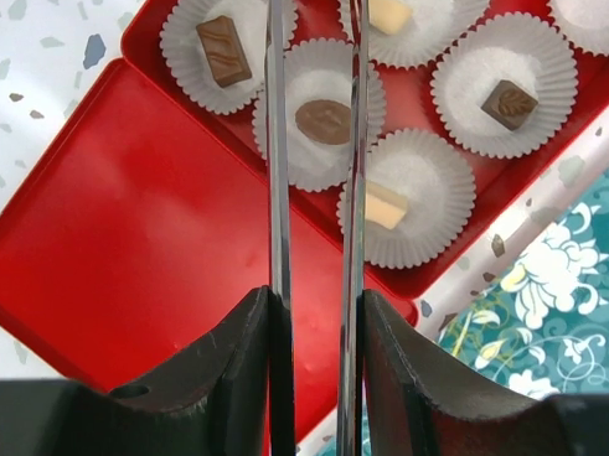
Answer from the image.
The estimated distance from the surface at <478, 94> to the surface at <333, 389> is 210 millimeters.
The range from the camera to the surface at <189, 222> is 319 millimeters.
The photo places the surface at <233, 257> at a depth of 320 millimeters.
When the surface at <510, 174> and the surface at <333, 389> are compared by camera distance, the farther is the surface at <333, 389>.
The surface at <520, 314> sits 303 millimeters from the camera.
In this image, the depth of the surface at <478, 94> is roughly 284 millimeters.
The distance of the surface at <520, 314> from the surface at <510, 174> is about 96 millimeters.
